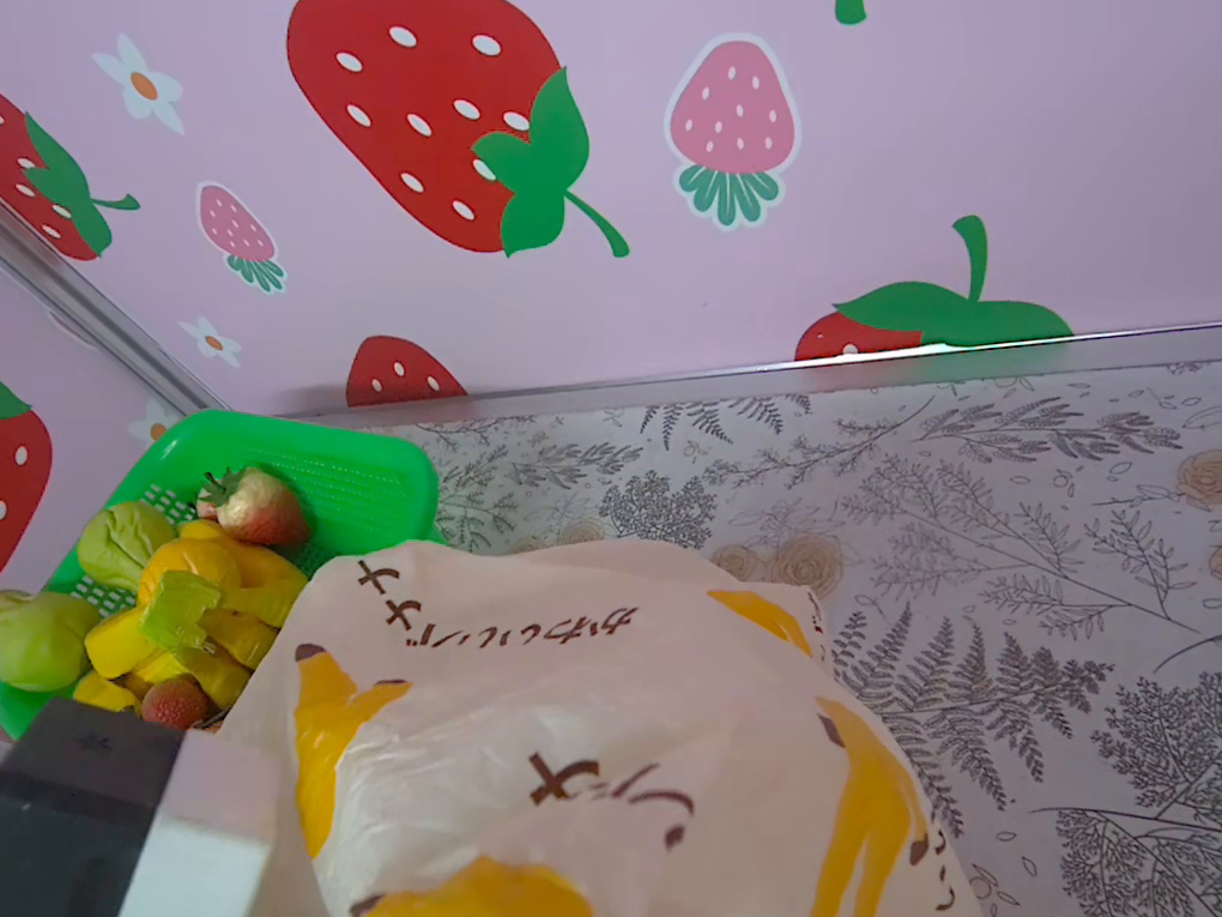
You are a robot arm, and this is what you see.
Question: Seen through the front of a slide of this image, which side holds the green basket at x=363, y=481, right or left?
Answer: Left

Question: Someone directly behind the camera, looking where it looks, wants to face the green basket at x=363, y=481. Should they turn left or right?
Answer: Left

